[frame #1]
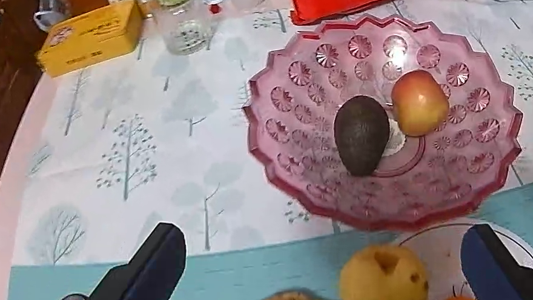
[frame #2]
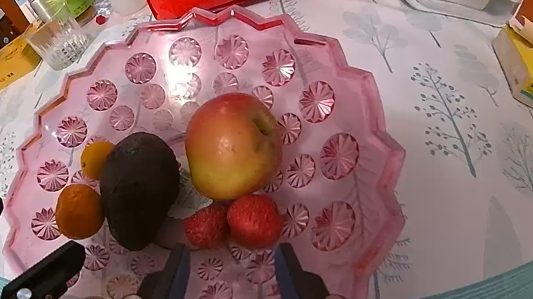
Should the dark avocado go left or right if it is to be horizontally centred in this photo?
right
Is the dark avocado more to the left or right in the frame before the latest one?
right
